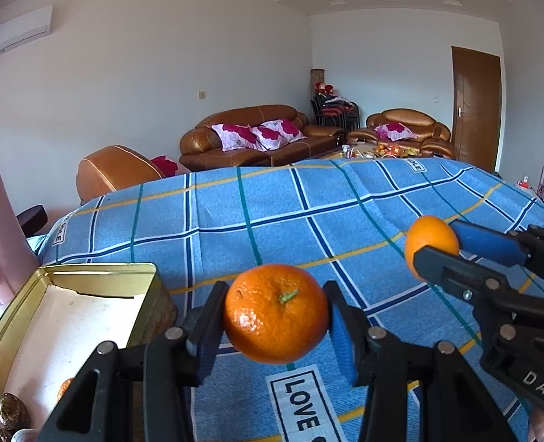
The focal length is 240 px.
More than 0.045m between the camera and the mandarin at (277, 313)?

Yes.

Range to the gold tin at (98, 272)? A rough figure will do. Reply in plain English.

Depth: 0.20m.

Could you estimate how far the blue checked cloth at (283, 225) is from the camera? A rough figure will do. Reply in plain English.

I'd say 0.30m.

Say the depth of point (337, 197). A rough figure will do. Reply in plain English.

Roughly 0.32m.

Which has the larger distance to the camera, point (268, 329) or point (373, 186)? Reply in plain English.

Point (373, 186) is further.

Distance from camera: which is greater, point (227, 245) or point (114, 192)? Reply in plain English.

The farther one is point (114, 192).

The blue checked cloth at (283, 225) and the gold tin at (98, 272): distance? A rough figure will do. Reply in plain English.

The distance is about 0.22m.

